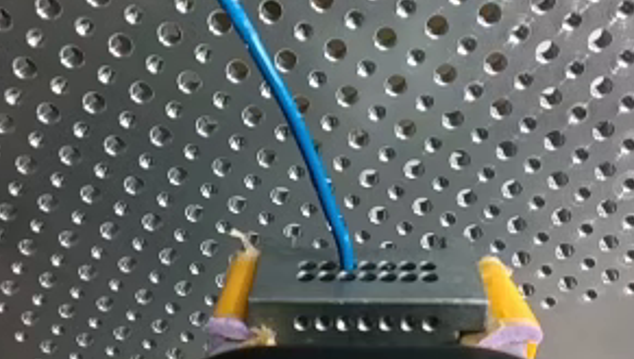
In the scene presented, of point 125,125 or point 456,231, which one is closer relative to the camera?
point 125,125

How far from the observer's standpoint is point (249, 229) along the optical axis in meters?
0.299

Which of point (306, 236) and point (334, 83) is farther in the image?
point (306, 236)

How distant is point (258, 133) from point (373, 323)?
0.167 metres

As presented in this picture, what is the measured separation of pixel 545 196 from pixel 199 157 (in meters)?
0.151

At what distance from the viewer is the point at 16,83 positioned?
0.265m

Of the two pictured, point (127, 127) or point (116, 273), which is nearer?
point (127, 127)

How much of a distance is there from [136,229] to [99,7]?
0.333 ft

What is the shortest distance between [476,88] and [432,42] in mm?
29

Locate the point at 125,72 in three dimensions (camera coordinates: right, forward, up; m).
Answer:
(-0.074, 0.261, 0.042)

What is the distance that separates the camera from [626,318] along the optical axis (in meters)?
0.318

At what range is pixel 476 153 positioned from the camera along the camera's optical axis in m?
0.273

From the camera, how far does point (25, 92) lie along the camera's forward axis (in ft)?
0.875

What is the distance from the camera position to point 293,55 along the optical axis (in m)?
0.258

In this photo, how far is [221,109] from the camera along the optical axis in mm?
267

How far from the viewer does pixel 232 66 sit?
0.854 feet

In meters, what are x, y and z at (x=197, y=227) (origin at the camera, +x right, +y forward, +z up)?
(-0.054, 0.299, -0.022)

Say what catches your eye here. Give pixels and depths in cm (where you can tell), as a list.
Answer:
- perforated table [602, 64]: 25.0 cm
- connector [369, 296]
- blue cable [271, 81]
